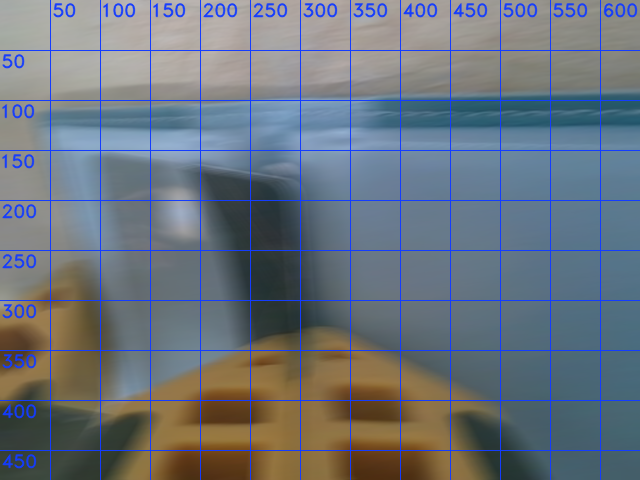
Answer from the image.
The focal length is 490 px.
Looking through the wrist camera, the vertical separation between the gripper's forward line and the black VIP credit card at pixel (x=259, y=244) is 1.8 cm up.
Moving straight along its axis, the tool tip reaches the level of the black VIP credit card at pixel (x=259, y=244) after 1.1 cm.
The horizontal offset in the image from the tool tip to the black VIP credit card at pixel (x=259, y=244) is 0.9 cm left.
